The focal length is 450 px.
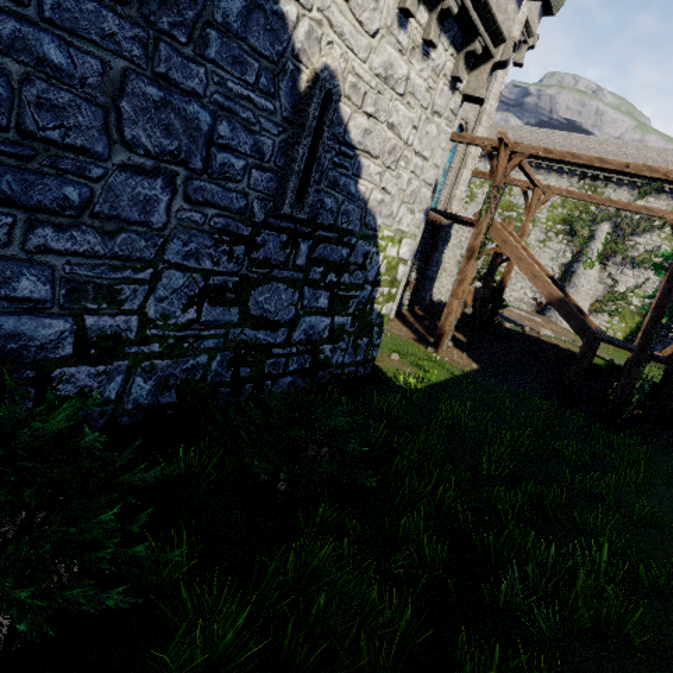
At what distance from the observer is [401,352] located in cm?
1416

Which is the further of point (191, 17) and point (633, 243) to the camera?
point (633, 243)

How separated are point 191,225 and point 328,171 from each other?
2743mm

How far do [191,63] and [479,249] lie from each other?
12.8 metres

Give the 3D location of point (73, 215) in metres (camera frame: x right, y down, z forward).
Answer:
(-2.74, -1.28, 4.81)

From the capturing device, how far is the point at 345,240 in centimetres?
868

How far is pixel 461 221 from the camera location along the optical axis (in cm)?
1888

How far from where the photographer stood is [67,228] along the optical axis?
15.8 ft

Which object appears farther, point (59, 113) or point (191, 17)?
point (191, 17)

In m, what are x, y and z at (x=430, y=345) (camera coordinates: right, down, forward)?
(3.73, 0.31, 17.30)

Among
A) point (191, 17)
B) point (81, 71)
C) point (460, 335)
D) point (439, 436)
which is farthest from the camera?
point (460, 335)

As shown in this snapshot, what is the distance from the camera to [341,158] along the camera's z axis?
7.65m

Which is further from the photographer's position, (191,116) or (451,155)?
(451,155)

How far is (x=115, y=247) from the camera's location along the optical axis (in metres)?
5.29

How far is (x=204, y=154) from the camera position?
565 centimetres

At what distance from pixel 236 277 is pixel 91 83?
3047mm

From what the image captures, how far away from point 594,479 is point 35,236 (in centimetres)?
1015

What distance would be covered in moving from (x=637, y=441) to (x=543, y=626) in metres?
9.64

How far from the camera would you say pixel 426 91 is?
28.9 feet

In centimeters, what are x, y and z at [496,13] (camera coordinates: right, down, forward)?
(330, -666, 869)

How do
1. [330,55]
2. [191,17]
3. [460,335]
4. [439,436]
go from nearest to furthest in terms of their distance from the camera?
[191,17] → [330,55] → [439,436] → [460,335]

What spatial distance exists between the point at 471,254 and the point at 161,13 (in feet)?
42.9

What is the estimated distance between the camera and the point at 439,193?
65.7 ft
